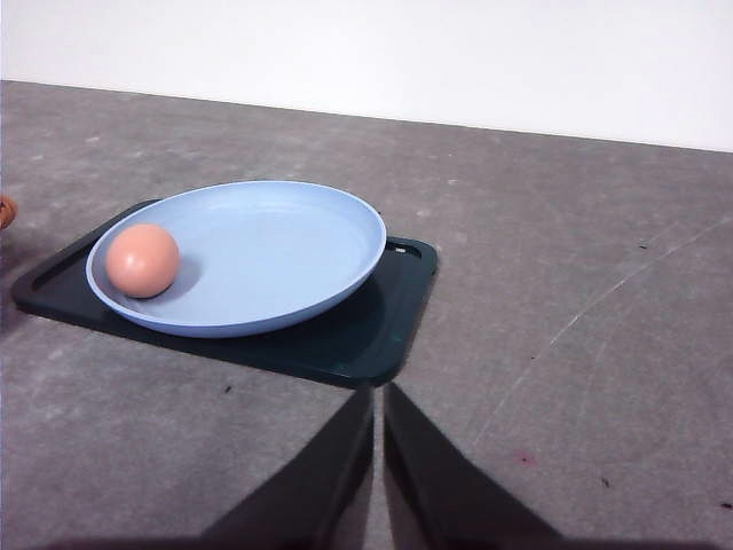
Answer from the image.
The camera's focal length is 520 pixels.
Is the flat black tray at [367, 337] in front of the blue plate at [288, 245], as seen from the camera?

Yep.

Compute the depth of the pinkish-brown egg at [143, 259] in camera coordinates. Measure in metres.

0.323 metres.

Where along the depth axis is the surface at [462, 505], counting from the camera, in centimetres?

7.2 centimetres.

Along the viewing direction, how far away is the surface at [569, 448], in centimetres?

26.1 centimetres.

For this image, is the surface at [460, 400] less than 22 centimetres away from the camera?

Nope.

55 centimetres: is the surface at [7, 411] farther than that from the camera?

Nope.

